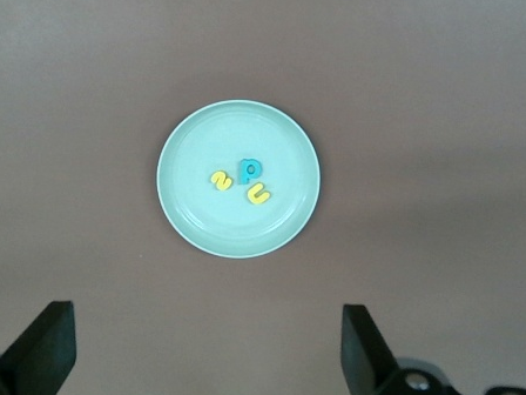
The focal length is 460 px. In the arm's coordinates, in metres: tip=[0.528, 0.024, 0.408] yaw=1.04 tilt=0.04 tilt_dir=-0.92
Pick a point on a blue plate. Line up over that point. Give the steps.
Blue plate: pixel (245, 140)
Spot straight below the gripper: (235, 147)
Gap right in the image ≈ 0.013 m
Gap up in the image ≈ 0.009 m
Image right, in the arm's axes = (cos(yaw), sin(yaw)) = (cos(1.04), sin(1.04)) = (0.506, 0.862)
Image up, in the arm's axes = (-sin(yaw), cos(yaw)) = (-0.862, 0.506)
Move = gap right × image right + gap up × image up = 0.013 × (0.506, 0.862) + 0.009 × (-0.862, 0.506) = (-0.001, 0.016) m
New position = tip + move = (0.528, 0.024) + (-0.001, 0.016) = (0.527, 0.040) m
Distance to move = √((-0.001)² + 0.016²) = 0.016 m
Lined up before the move (within 0.02 m)? 0.016 < 0.02, so yes
